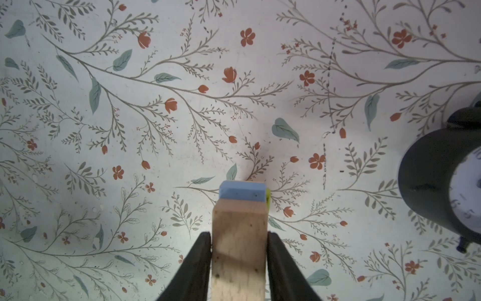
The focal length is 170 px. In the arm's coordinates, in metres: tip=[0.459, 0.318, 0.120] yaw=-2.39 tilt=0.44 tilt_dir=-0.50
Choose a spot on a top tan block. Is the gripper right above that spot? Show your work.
Top tan block: pixel (239, 260)
Where the gripper would land: (237, 243)
Offset right in the picture ≈ 0.002 m
Offset up in the picture ≈ -0.005 m
Picture right, in the arm's axes = (cos(yaw), sin(yaw)) = (cos(-2.39), sin(-2.39)) = (-0.731, -0.683)
Picture up, in the arm's axes = (-sin(yaw), cos(yaw)) = (0.683, -0.731)
Move = offset right · picture right + offset up · picture up = 0.002 · (-0.731, -0.683) + (-0.005) · (0.683, -0.731) = (-0.005, 0.002) m
Target = tip + move = (0.459, 0.318) + (-0.005, 0.002) = (0.454, 0.320) m
Length of the move = √((-0.005)² + 0.002²) = 0.005 m
Lined up (within 0.02 m)? 0.005 < 0.02, so yes
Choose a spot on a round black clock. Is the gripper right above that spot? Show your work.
Round black clock: pixel (437, 182)
Where the gripper would land: (237, 243)
Offset right in the picture ≈ 0.151 m
Offset up in the picture ≈ 0.021 m
Picture right, in the arm's axes = (cos(yaw), sin(yaw)) = (cos(-2.39), sin(-2.39)) = (-0.731, -0.683)
Picture up, in the arm's axes = (-sin(yaw), cos(yaw)) = (0.683, -0.731)
Move = offset right · picture right + offset up · picture up = 0.151 · (-0.731, -0.683) + 0.021 · (0.683, -0.731) = (-0.096, -0.118) m
Target = tip + move = (0.459, 0.318) + (-0.096, -0.118) = (0.363, 0.200) m
Length of the move = √((-0.096)² + (-0.118)²) = 0.152 m
Lined up (within 0.02 m)? 0.152 ≥ 0.02, so no
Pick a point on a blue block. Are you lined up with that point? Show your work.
Blue block: pixel (242, 191)
Where the gripper would land: (237, 243)
Offset right in the picture ≈ 0.001 m
Offset up in the picture ≈ 0.025 m
Picture right, in the arm's axes = (cos(yaw), sin(yaw)) = (cos(-2.39), sin(-2.39)) = (-0.731, -0.683)
Picture up, in the arm's axes = (-sin(yaw), cos(yaw)) = (0.683, -0.731)
Move = offset right · picture right + offset up · picture up = 0.001 · (-0.731, -0.683) + 0.025 · (0.683, -0.731) = (0.016, -0.019) m
Target = tip + move = (0.459, 0.318) + (0.016, -0.019) = (0.475, 0.299) m
Length of the move = √(0.016² + (-0.019)²) = 0.025 m
Lined up (within 0.02 m)? 0.025 ≥ 0.02, so no
